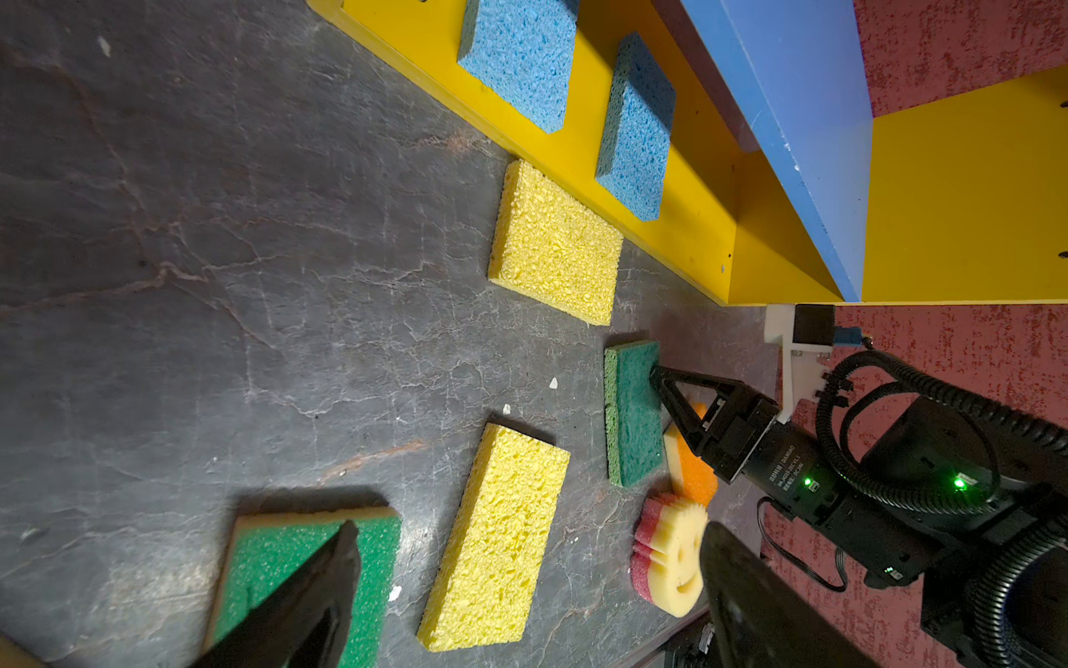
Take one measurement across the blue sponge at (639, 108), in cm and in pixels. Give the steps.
Actual span ≈ 12.6 cm
Endpoints: (626, 206), (648, 50)
Span in pixels = √((648 − 626)² + (206 − 50)²) = 158 px
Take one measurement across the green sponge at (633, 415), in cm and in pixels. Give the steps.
Actual span ≈ 11.8 cm
Endpoints: (630, 343), (636, 482)
Span in pixels = √((636 − 630)² + (482 − 343)²) = 139 px
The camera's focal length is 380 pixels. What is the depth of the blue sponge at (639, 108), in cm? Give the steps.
Distance = focal length × actual span / span in pixels = 380 × 12.6 / 158 = 30.3 cm
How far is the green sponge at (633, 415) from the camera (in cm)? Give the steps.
Distance = focal length × actual span / span in pixels = 380 × 11.8 / 139 = 32.3 cm
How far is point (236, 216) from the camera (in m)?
0.157
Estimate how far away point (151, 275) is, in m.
0.140
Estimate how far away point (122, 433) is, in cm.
13.6
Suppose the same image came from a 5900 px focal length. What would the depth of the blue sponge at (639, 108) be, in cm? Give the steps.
Distance = focal length × actual span / span in pixels = 5900 × 12.6 / 158 = 470.5 cm
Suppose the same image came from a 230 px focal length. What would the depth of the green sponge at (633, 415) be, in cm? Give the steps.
Distance = focal length × actual span / span in pixels = 230 × 11.8 / 139 = 19.5 cm
